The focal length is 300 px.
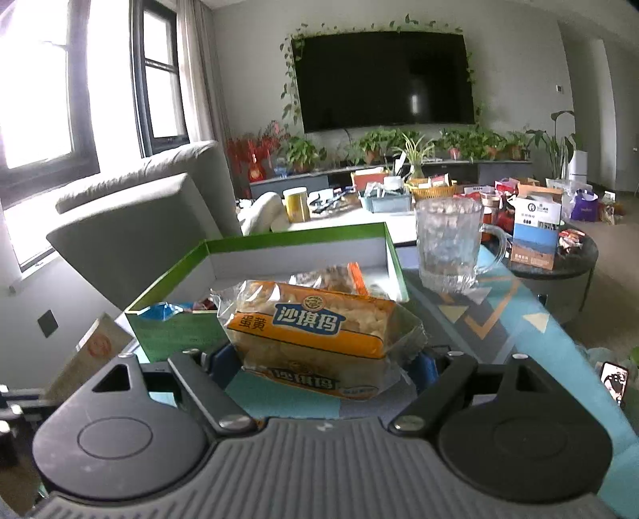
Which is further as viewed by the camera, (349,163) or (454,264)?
(349,163)

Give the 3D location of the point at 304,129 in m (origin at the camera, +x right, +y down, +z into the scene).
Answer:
(-0.163, -1.185, 2.383)

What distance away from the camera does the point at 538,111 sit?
83.03 inches

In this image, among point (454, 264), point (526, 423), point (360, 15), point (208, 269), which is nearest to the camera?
point (526, 423)

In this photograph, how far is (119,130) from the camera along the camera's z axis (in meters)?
1.384

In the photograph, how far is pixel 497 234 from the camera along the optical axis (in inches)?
10.96

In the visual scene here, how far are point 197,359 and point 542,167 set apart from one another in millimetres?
3295

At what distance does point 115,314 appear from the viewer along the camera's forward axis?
121.3cm

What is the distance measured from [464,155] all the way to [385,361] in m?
2.676

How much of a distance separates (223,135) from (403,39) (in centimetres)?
180.6

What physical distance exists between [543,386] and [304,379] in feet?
0.284

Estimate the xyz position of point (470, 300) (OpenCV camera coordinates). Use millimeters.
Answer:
(168, 38, 309)

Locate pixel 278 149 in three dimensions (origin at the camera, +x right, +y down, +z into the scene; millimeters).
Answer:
(-380, -999, 2388)

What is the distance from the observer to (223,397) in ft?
0.214

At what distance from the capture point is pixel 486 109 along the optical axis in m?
2.184

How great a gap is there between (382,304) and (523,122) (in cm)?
319.8

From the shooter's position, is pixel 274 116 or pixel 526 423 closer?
pixel 526 423

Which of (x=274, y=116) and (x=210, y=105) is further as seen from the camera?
(x=274, y=116)

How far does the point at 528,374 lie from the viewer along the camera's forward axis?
0.069 m

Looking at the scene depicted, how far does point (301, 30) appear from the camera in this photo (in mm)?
1982

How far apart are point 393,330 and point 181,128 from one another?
2579 mm

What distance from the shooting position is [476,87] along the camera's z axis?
2.102 m

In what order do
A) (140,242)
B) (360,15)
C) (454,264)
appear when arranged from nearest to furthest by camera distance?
(454,264), (140,242), (360,15)
